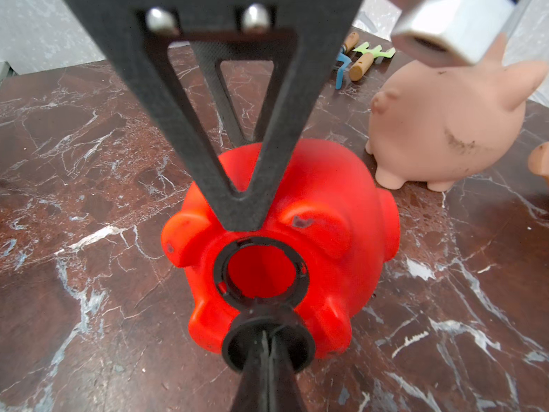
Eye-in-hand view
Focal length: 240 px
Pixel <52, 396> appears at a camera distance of 0.132 meters.
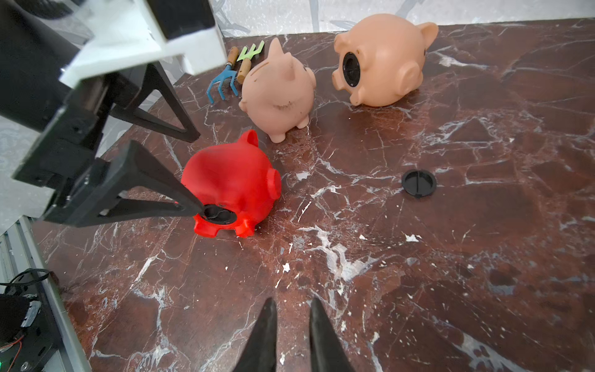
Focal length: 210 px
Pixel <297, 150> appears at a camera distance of 0.341 meters.
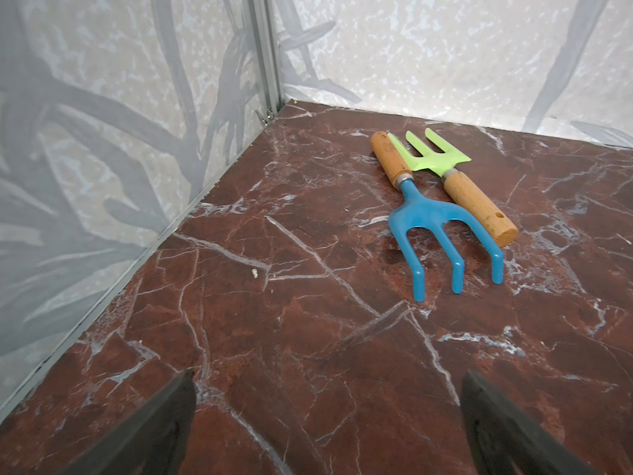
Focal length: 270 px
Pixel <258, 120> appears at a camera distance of 0.454 meters.
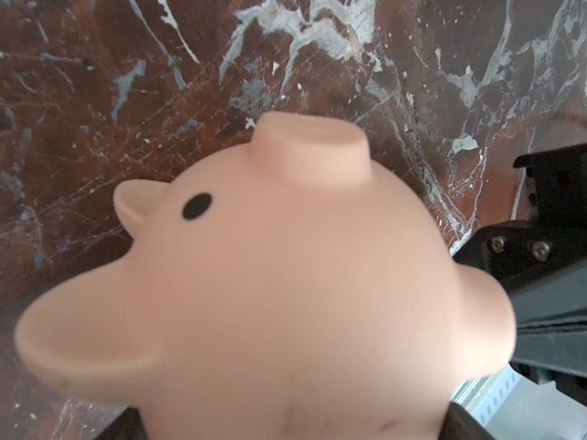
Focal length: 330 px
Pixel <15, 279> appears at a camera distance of 0.113 meters.
